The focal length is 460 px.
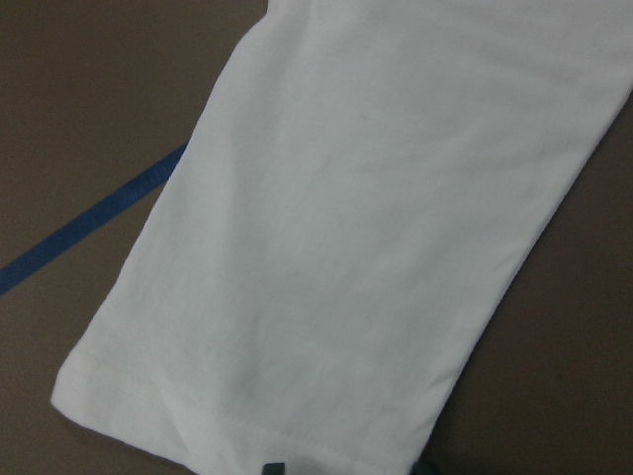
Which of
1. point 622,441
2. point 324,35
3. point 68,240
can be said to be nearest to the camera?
point 622,441

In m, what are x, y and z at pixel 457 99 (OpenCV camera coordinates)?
(0.059, -0.060, 0.195)

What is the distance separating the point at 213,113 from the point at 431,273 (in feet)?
0.373

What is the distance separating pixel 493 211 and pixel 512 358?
0.056 metres

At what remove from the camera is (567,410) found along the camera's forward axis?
160 millimetres

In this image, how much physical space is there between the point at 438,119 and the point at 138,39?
0.463 ft

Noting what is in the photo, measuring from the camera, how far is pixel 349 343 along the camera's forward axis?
16.8cm

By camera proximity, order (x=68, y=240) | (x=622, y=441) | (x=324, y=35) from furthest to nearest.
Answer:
(x=324, y=35)
(x=68, y=240)
(x=622, y=441)

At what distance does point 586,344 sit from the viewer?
16.5 centimetres

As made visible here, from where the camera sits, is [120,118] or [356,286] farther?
[120,118]

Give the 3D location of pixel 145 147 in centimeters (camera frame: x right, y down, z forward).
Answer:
(-7.3, -3.9, 19.6)

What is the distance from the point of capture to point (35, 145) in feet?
0.654

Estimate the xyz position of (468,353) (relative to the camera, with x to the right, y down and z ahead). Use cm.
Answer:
(5.4, 4.1, 16.5)

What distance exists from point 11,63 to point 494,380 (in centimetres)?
24.8

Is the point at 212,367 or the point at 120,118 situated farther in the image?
the point at 120,118

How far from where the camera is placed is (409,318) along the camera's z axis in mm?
170

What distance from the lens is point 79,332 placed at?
0.576 ft

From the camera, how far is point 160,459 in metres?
0.162

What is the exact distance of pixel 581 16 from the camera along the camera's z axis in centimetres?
20.4

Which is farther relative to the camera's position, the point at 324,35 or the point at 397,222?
the point at 324,35

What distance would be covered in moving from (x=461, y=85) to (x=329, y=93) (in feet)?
0.184

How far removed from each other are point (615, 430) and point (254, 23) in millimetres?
218

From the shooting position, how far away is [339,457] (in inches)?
6.16
